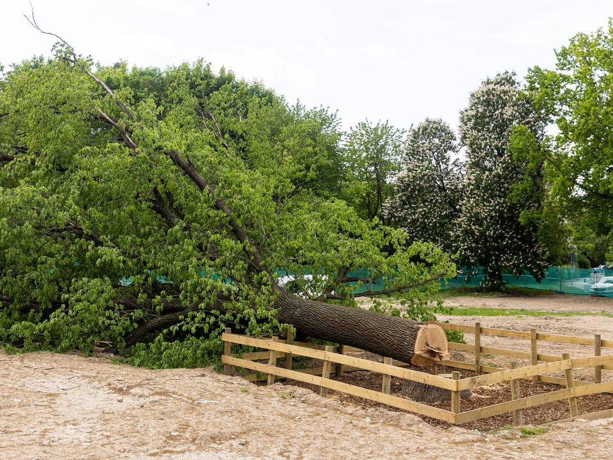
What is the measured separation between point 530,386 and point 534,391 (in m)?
0.32

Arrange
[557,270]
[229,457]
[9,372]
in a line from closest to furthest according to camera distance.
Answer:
[229,457] < [9,372] < [557,270]

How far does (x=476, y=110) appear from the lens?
34394 mm

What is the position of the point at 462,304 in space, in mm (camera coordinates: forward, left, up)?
(27952, -6672, -3179)

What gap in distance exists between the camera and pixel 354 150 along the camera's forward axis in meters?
42.1

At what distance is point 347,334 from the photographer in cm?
1034

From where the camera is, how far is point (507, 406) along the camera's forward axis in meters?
7.11

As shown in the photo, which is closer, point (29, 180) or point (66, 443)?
point (66, 443)

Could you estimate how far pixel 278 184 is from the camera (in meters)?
14.7

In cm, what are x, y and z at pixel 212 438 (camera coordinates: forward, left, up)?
(651, 94, -207)

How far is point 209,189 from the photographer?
11462 millimetres

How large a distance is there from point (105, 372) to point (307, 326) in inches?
128

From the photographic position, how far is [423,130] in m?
37.8

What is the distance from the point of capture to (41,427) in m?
6.70

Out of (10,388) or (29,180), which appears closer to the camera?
(10,388)

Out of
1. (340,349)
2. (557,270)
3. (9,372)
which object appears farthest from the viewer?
(557,270)

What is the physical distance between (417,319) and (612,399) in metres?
4.64

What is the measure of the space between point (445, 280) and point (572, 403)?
565 cm

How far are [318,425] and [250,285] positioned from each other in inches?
166

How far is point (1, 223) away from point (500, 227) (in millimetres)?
26546

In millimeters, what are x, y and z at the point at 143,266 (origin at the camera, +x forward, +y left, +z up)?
(11389, 2833, -638)

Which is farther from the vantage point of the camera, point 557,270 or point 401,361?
point 557,270

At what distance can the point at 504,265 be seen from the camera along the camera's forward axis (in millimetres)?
32390
